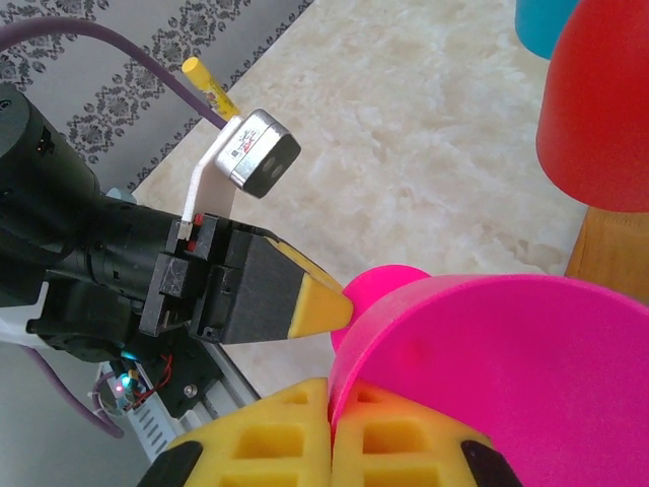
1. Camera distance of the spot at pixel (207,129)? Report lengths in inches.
24.3 inches
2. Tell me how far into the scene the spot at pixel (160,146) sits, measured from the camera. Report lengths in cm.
69.0 centimetres
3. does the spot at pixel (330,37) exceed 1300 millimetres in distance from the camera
No
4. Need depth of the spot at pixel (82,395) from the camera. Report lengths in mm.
495 millimetres
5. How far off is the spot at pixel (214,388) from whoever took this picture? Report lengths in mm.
430 millimetres
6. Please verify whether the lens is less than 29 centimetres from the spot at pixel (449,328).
Yes
